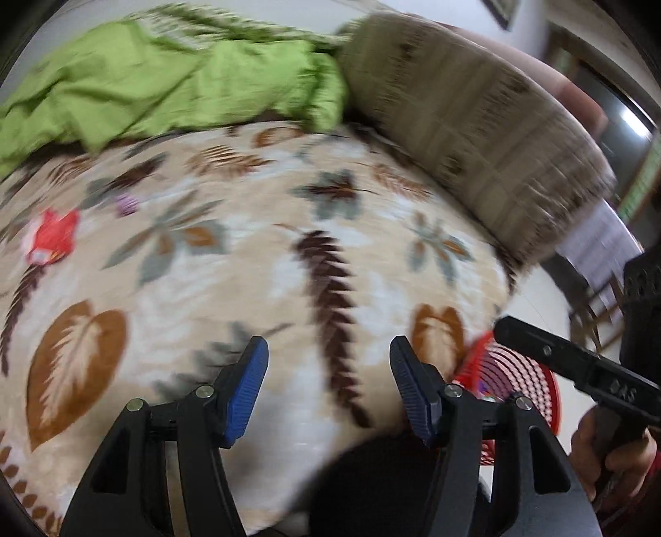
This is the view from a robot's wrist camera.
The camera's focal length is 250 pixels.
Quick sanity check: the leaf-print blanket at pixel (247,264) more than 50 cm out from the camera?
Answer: No
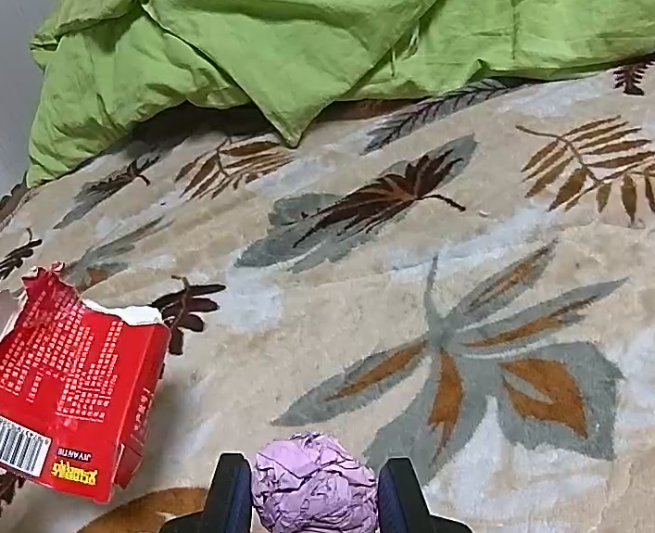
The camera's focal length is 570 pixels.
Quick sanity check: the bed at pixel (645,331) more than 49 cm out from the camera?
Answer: No
